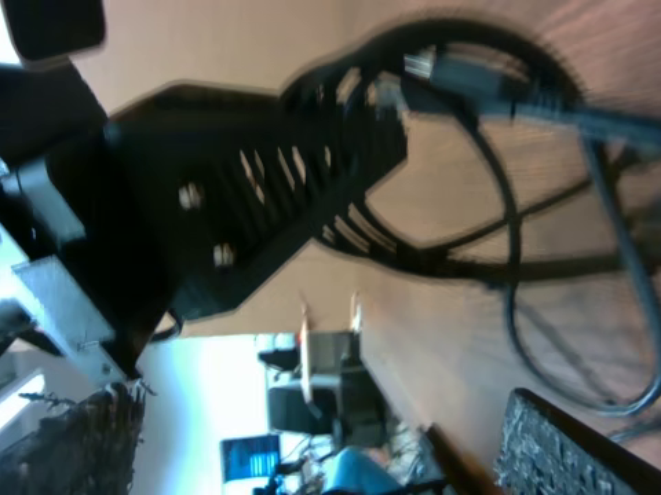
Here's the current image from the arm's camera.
<question>is the point at column 274, row 213 nearer to camera compared to the point at column 488, row 250</question>
<answer>yes</answer>
<question>Distance of the point at column 214, row 83 from the lens? Measure in cm.</question>
<answer>85.2 cm</answer>
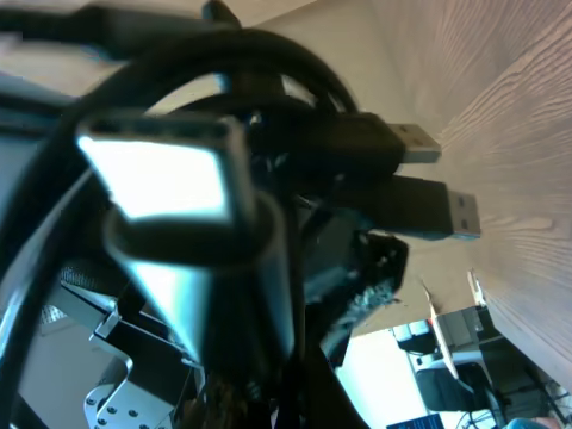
<question>is the point at column 429, row 372 nearer to camera compared to the point at column 416, row 308</question>
<answer>no</answer>
<question>Distance of the point at column 174, row 389 from the lens? Measure in cm.</question>
<answer>24.0 cm</answer>
